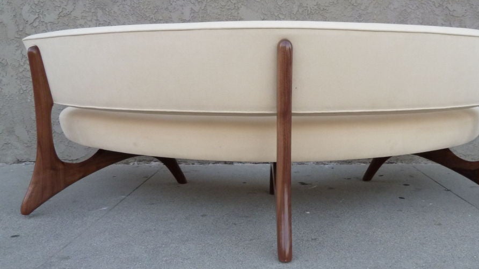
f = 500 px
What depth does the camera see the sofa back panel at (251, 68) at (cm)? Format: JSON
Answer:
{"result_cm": 189.4}
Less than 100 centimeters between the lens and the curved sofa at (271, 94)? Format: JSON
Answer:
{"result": false}
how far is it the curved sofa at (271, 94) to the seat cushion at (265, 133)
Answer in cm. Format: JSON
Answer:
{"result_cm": 19.0}
